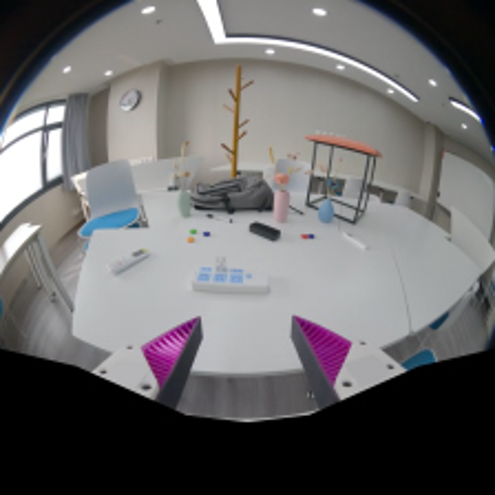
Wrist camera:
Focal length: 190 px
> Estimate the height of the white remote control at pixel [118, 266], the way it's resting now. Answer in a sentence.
In this pose, the height of the white remote control at pixel [118, 266] is 3.3 cm.
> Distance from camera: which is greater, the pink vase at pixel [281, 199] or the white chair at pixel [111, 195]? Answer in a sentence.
Comparing the white chair at pixel [111, 195] and the pink vase at pixel [281, 199], the more distant object is the white chair.
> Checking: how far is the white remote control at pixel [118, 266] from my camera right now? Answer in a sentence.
As far as I can tell, the white remote control at pixel [118, 266] is 53.8 cm from the camera.
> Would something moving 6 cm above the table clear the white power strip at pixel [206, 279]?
yep
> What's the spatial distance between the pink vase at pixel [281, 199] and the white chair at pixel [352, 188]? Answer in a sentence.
The vector from the pink vase at pixel [281, 199] to the white chair at pixel [352, 188] has a length of 217.6 cm.
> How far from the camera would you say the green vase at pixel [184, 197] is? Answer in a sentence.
Looking through the camera, the green vase at pixel [184, 197] is about 90.8 cm away.
